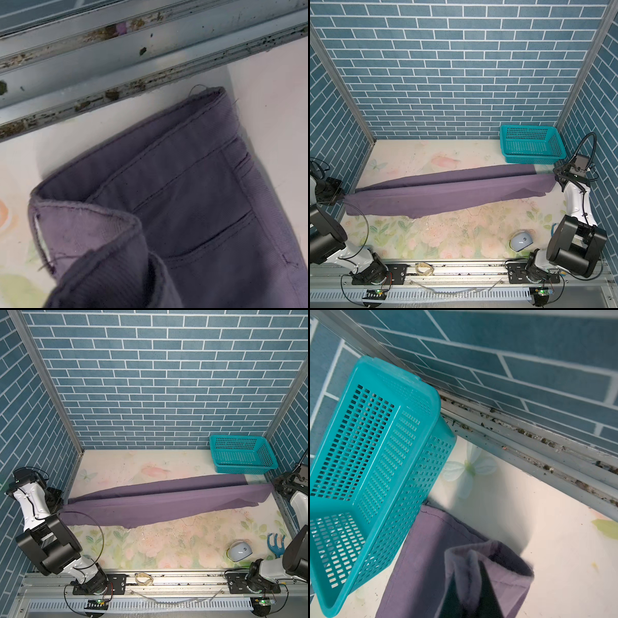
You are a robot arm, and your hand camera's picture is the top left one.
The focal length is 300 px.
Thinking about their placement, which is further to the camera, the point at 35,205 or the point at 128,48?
the point at 128,48

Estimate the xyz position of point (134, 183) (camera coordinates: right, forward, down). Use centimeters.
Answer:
(-1.6, 22.6, 2.3)

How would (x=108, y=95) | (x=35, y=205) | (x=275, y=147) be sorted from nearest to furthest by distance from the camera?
1. (x=35, y=205)
2. (x=108, y=95)
3. (x=275, y=147)

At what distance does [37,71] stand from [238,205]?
0.188m

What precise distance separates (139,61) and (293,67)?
120 mm

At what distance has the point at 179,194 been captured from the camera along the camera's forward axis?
0.787 feet

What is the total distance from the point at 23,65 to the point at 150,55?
95 millimetres

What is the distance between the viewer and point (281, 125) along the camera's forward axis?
10.34 inches

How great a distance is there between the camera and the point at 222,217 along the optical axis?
257mm

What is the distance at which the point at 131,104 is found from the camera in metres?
0.218

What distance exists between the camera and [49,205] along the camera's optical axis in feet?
0.636

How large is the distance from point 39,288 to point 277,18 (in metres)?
0.279

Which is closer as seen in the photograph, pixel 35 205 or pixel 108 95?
pixel 35 205

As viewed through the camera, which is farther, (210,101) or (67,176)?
(210,101)

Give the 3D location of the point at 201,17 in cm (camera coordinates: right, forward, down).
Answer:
(3.6, 26.2, -9.7)

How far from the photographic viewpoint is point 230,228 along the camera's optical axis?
0.262 metres

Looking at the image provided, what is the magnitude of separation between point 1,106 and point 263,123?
0.666ft

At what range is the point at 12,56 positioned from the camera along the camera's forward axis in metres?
0.223

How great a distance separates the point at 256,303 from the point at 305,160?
0.136 metres

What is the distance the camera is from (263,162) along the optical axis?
265 mm

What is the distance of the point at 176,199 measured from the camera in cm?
24.0

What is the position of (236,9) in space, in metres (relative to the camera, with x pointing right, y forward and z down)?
(0.065, 0.269, -0.104)

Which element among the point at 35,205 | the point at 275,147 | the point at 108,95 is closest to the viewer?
the point at 35,205
